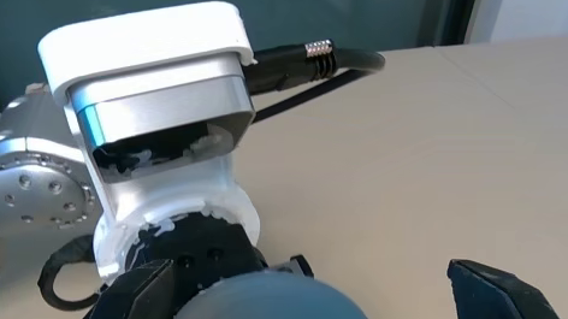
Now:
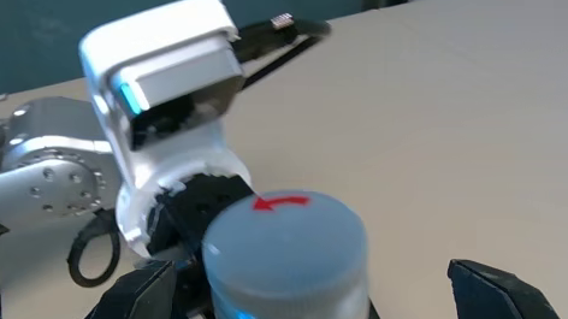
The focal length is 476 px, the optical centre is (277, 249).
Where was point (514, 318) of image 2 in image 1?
on the gripper
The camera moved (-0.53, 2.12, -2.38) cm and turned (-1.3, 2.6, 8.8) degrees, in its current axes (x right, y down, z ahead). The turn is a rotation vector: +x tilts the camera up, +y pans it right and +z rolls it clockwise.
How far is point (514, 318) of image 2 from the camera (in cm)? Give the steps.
Same point in image 1: it moves with the camera, so can't triangulate
Depth by eye ≈ 9.1 cm
